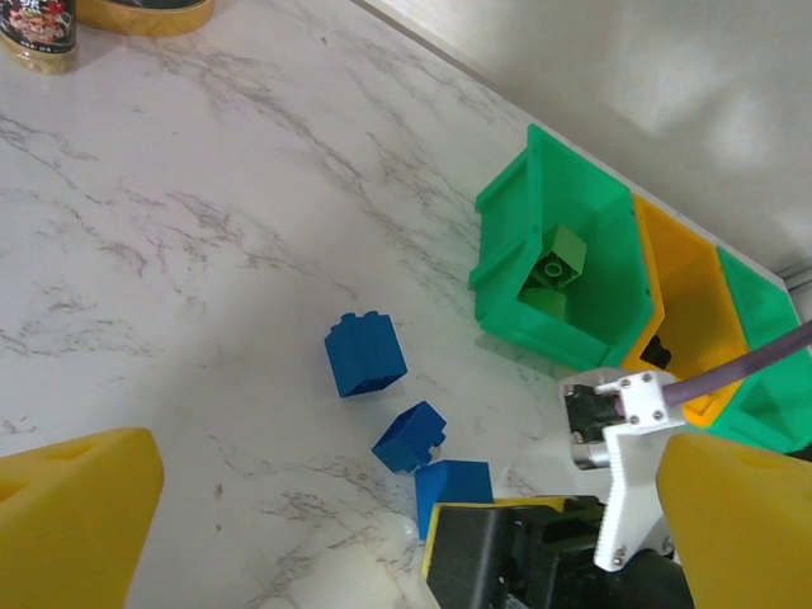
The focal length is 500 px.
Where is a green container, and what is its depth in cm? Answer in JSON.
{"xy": [551, 189], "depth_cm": 44.7}
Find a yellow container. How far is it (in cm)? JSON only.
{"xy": [700, 329], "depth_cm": 46.2}
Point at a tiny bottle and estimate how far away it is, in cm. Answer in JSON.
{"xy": [38, 28], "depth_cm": 27.5}
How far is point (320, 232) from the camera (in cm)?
34.9
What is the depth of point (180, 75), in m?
0.351
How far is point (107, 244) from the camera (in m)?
0.270
